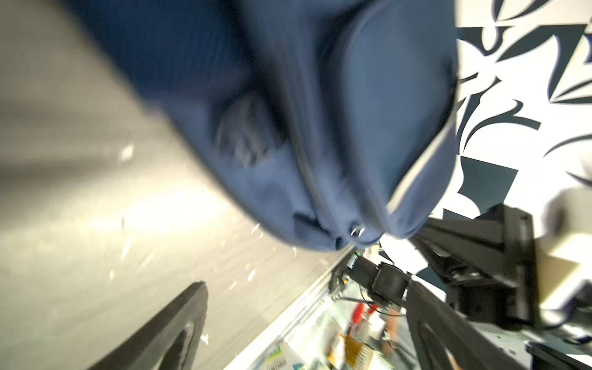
The bag at (350, 162): how far above or below the gripper axis, as the wrist camera sees it (cm)? -> up: 3.9
I need the approach-axis distance from the fingertips to the bag at (350, 162). (in cm) Digits only. -> 5.4
By how much, and which way, is the bag at (350, 162) off to the side of the gripper (cm)? -> right: 3.1
